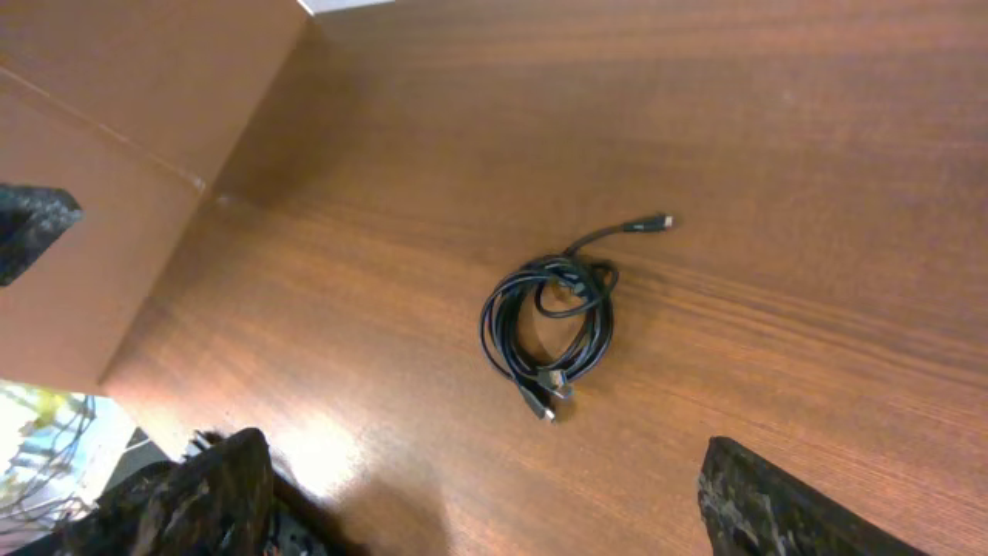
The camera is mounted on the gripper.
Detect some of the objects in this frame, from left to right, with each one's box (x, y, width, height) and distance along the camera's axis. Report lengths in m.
- brown cardboard box: [0, 0, 306, 392]; 0.795 m
- black USB cable: [479, 215, 194, 207]; 0.452 m

